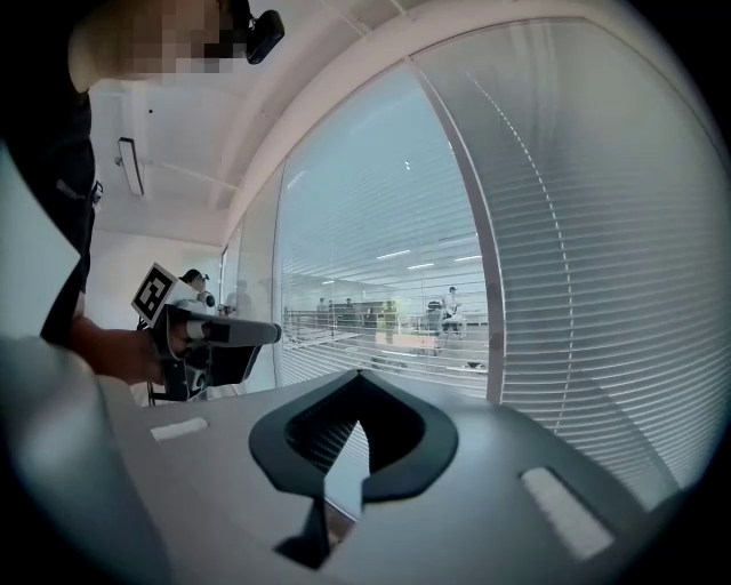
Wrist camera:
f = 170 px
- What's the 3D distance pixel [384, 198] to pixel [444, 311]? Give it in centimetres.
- about 41.8 centimetres
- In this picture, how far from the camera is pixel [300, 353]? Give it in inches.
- about 31.0 inches
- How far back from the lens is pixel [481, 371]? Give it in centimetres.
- about 34.2 centimetres
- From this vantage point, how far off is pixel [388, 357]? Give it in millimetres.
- about 500 millimetres
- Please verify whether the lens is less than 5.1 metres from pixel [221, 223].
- yes
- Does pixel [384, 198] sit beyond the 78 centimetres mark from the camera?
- no
